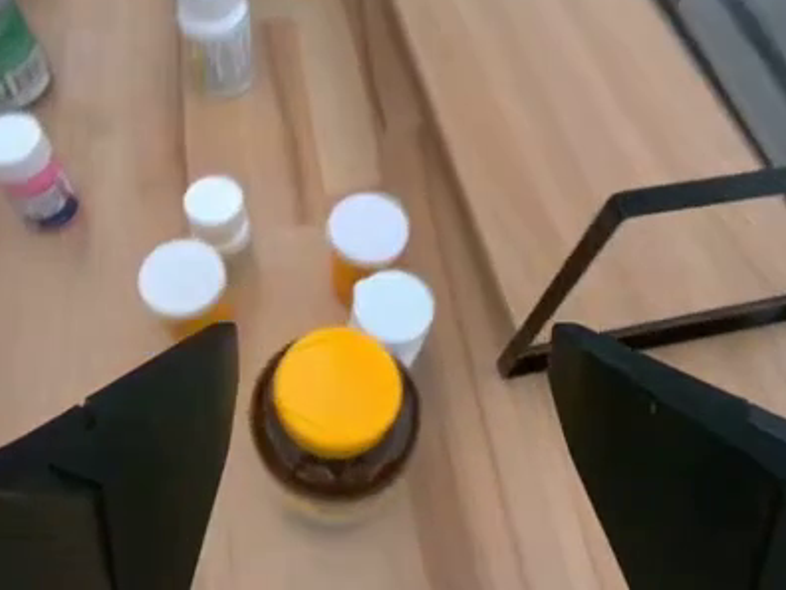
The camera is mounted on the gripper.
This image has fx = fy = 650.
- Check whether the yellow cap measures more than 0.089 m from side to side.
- no
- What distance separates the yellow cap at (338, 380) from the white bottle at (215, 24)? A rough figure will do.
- 0.29 m
